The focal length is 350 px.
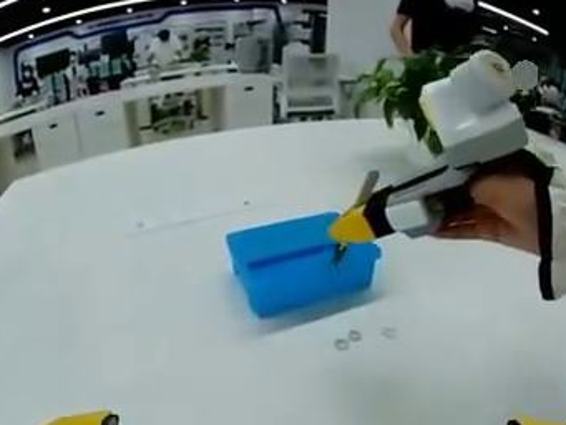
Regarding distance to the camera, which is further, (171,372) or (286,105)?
(286,105)

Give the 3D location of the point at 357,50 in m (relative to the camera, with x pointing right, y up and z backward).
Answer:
(0.671, 1.557, -3.045)

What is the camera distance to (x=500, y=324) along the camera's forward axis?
351mm

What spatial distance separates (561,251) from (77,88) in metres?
5.539

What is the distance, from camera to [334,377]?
12.20 inches

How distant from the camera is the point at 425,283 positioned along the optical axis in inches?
16.97

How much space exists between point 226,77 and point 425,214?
2989mm

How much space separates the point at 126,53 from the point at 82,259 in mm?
4988

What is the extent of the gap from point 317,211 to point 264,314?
0.273 meters

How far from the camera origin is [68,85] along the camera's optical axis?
4.212m

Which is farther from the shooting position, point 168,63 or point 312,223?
point 168,63

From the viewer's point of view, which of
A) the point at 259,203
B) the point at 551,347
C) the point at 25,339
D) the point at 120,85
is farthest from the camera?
the point at 120,85

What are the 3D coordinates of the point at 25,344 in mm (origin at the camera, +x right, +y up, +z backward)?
(-336, -154, -338)

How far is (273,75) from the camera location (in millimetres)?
2875

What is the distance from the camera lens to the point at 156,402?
0.284 m

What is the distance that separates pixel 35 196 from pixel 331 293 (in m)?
0.812

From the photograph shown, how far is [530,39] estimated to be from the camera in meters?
4.013

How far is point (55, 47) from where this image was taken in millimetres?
4211

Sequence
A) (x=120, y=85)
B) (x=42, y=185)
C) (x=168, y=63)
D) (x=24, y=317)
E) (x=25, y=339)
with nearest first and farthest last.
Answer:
(x=25, y=339) < (x=24, y=317) < (x=42, y=185) < (x=120, y=85) < (x=168, y=63)

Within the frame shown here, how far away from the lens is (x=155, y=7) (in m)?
4.502

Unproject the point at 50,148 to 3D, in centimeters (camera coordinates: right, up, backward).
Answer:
(-174.3, 51.9, -218.8)

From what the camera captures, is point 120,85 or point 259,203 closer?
point 259,203

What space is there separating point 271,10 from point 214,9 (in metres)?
0.869
